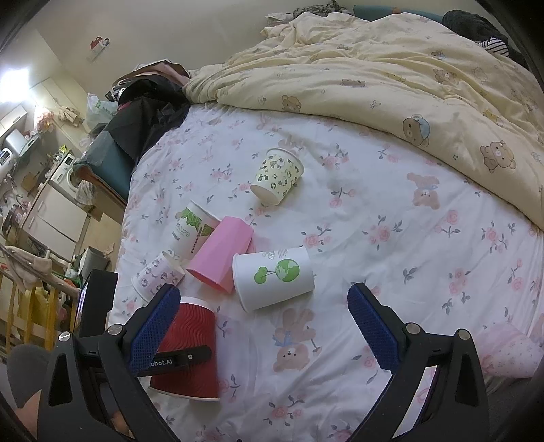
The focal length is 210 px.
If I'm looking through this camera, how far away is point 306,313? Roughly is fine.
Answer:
23 centimetres.
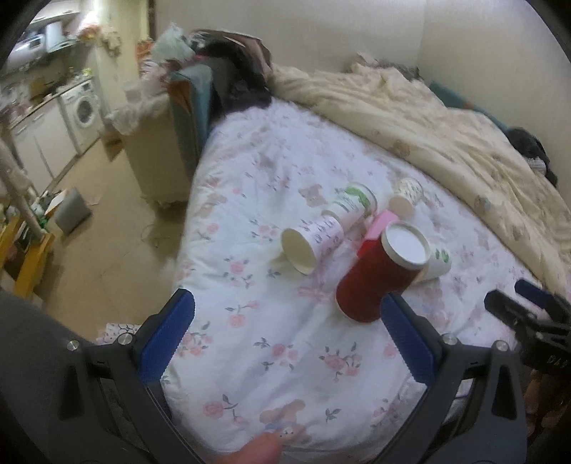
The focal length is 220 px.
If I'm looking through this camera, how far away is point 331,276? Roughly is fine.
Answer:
31 centimetres.
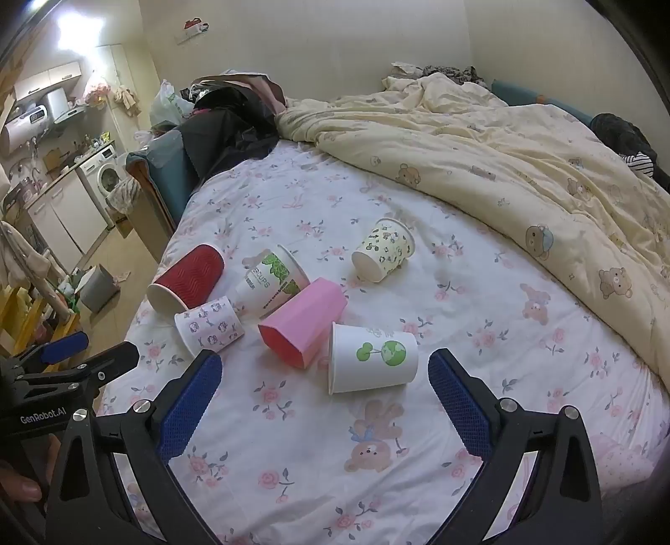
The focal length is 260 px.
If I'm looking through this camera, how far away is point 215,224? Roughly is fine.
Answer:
51 centimetres.
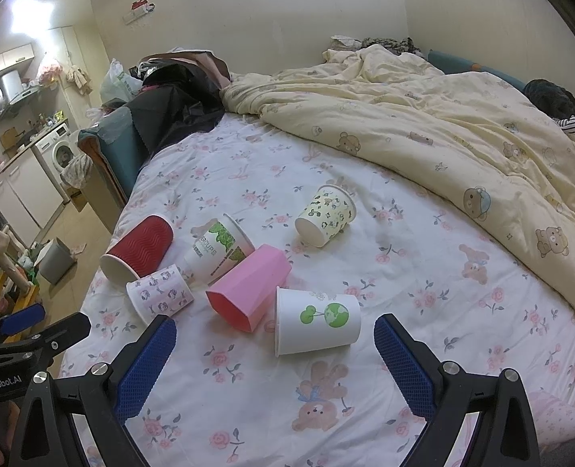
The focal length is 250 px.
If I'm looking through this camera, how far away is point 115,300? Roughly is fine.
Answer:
31 centimetres.
